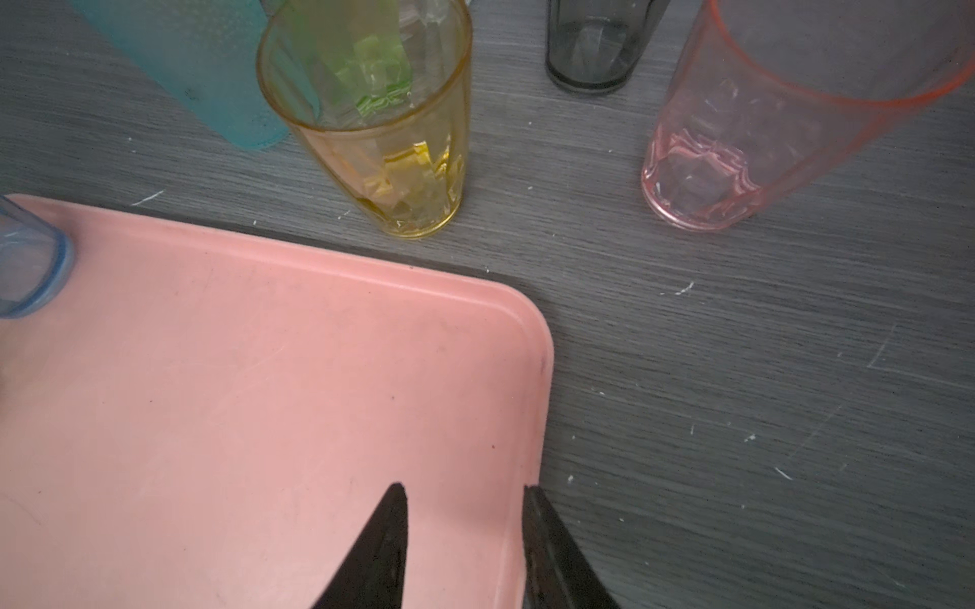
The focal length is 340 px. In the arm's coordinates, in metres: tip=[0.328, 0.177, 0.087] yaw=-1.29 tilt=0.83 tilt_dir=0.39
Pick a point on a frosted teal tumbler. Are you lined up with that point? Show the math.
Frosted teal tumbler: at (191, 41)
Going straight down, the gripper lands at: (484, 476)
Error right in the picture ≈ -0.131 m
Error up in the picture ≈ 0.184 m
Picture right, in the arm's axes = (cos(yaw), sin(yaw)) = (cos(-1.29), sin(-1.29)) = (0.277, -0.961)
Picture up, in the arm's axes = (-sin(yaw), cos(yaw)) = (0.961, 0.277)
Move = error right · picture right + error up · picture up = -0.131 · (0.277, -0.961) + 0.184 · (0.961, 0.277) = (0.141, 0.177) m
Target = tip + move = (0.328, 0.177) + (0.141, 0.177) = (0.469, 0.354) m
Distance to move = √(0.141² + 0.177²) = 0.226 m
Lined up (within 0.02 m)? 0.226 ≥ 0.02, so no
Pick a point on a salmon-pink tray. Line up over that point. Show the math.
Salmon-pink tray: at (235, 379)
Going straight down, the gripper lands at: (484, 476)
Error right in the picture ≈ -0.134 m
Error up in the picture ≈ 0.045 m
Picture right, in the arm's axes = (cos(yaw), sin(yaw)) = (cos(-1.29), sin(-1.29)) = (0.277, -0.961)
Picture up, in the arm's axes = (-sin(yaw), cos(yaw)) = (0.961, 0.277)
Move = error right · picture right + error up · picture up = -0.134 · (0.277, -0.961) + 0.045 · (0.961, 0.277) = (0.006, 0.141) m
Target = tip + move = (0.328, 0.177) + (0.006, 0.141) = (0.334, 0.318) m
Distance to move = √(0.006² + 0.141²) = 0.141 m
Lined up to begin with (within 0.02 m)? 0.141 ≥ 0.02, so no
